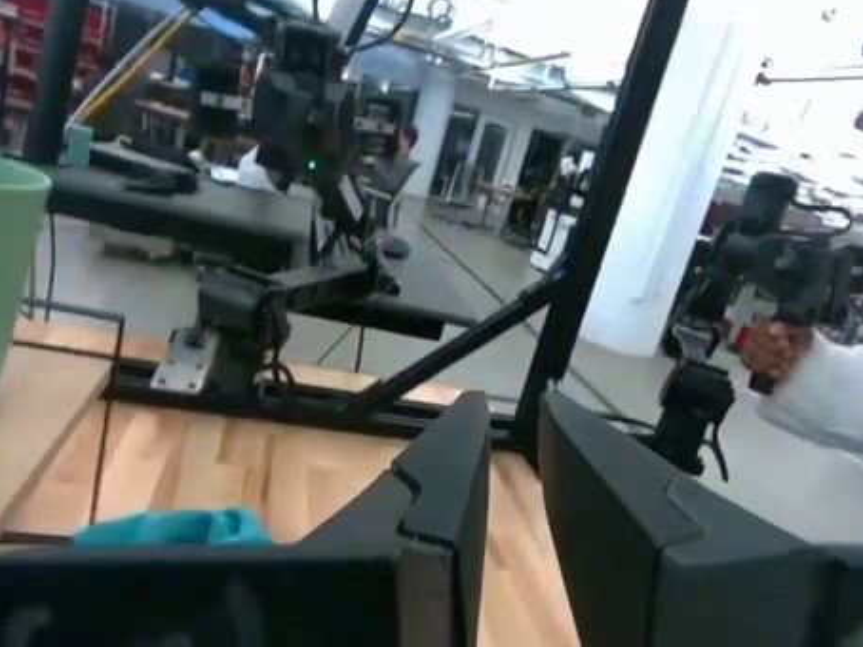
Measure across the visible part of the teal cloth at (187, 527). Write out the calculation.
Actual span ≈ 13.6 cm
Edge pixels: (76, 532), (262, 525)
Span in the image = √((262 − 76)² + (532 − 525)²) = 186 px
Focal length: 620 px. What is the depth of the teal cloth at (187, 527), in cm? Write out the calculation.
Distance = focal length × actual span / span in the image = 620 × 13.6 / 186 = 45.3 cm
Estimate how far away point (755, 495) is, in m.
2.916
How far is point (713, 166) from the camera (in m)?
4.048
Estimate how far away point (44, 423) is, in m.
0.323
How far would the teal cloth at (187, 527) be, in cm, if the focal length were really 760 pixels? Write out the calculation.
Distance = focal length × actual span / span in the image = 760 × 13.6 / 186 = 55.6 cm
